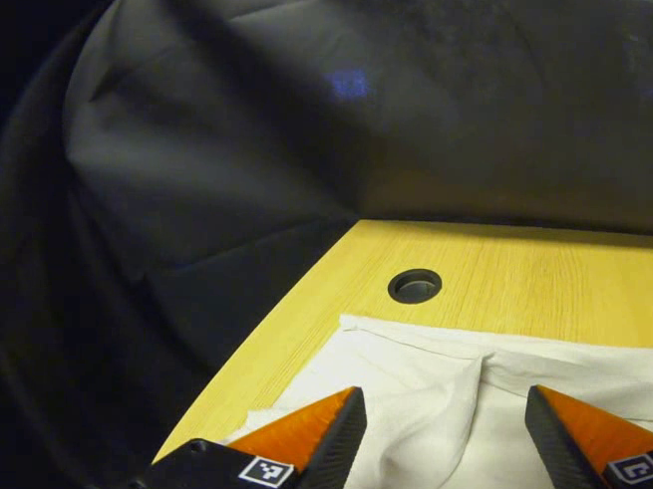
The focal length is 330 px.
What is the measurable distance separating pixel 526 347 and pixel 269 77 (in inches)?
15.79

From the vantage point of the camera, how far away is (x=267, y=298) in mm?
507

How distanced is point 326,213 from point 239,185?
0.129 metres

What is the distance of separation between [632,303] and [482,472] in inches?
8.50

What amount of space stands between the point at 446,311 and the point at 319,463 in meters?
0.214

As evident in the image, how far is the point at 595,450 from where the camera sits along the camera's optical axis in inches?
2.09

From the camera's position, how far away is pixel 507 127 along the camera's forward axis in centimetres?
23.8

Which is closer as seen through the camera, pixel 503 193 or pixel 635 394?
pixel 635 394

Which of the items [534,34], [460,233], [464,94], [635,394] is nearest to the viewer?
[635,394]

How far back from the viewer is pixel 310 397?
0.228m

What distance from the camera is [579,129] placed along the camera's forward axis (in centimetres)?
19.7

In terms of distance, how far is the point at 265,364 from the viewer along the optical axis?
0.284m

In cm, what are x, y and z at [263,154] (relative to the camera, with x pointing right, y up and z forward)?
(-8.8, 12.7, 39.5)

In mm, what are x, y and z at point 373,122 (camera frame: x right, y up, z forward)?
(40, 143, 310)

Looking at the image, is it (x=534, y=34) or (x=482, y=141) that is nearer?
(x=534, y=34)

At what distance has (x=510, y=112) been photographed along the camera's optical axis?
226 mm

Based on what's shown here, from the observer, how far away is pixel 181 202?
17.38 inches
